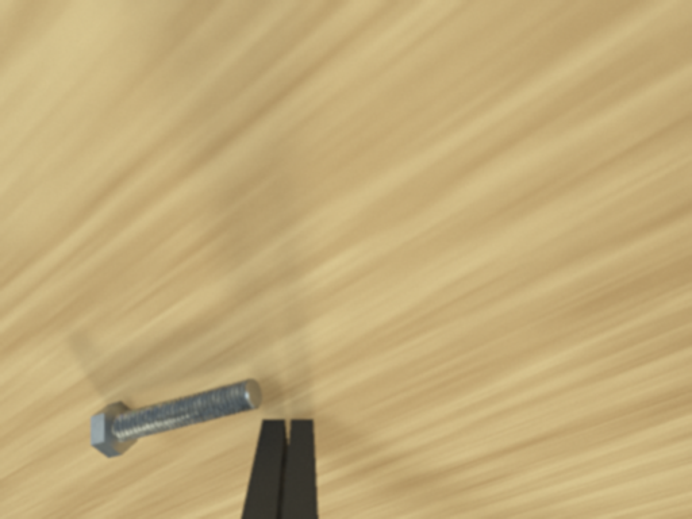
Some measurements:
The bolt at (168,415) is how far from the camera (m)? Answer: Approx. 0.101 m.
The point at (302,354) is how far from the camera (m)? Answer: Approx. 0.098 m.
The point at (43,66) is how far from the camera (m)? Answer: Approx. 0.064 m.
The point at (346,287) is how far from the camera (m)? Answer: Approx. 0.087 m.
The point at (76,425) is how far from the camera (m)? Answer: Approx. 0.115 m.
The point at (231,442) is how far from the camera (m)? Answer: Approx. 0.118 m.
